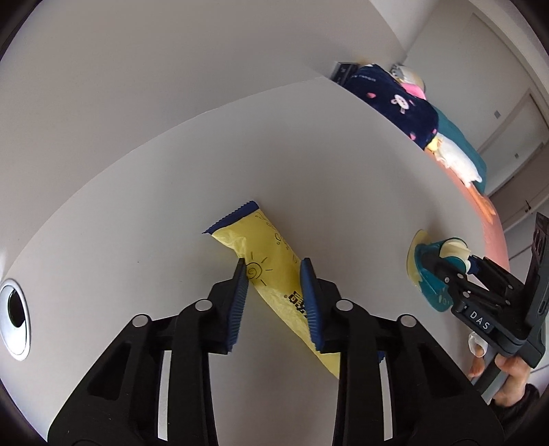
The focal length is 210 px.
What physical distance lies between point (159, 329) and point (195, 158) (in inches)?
5.29

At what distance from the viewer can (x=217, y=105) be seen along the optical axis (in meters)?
0.20

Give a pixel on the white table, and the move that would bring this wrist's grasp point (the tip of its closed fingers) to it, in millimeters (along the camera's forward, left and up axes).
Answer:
[309,154], offset (75, -34, 99)

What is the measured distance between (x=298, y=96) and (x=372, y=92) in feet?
0.97

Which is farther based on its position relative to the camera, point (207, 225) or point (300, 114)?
point (300, 114)

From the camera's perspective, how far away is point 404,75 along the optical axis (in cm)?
117.9

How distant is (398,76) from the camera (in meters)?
1.19

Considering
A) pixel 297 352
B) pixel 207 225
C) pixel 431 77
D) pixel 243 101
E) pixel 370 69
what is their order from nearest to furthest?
pixel 297 352
pixel 207 225
pixel 243 101
pixel 370 69
pixel 431 77

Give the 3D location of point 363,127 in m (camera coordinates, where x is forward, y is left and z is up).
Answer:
(0.284, -0.135, 0.140)

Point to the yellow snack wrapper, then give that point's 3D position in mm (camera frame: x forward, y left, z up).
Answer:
[271,271], at (122, 2, -31)

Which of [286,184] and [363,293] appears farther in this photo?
[286,184]

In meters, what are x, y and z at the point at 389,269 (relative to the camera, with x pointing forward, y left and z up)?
(0.166, -0.102, -0.045)

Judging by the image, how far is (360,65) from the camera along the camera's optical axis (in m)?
0.47

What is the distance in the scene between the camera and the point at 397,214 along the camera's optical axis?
0.21 meters

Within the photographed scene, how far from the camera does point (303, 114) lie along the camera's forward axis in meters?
0.25

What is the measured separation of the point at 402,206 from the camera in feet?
0.71

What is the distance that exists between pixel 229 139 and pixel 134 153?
0.289 feet

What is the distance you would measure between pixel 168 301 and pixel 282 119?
215mm

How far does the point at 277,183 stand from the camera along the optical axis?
0.570 feet
